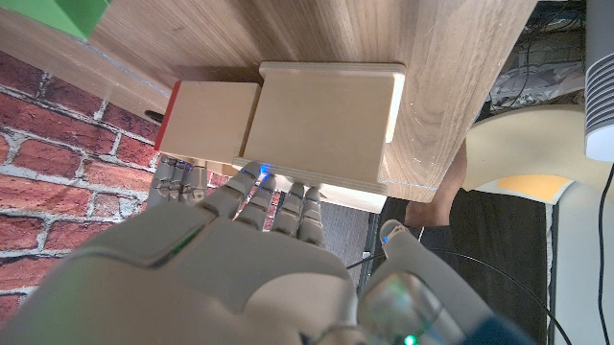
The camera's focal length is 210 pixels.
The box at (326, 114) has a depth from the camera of 207 mm.
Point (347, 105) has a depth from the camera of 203 mm.
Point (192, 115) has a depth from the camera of 264 mm.
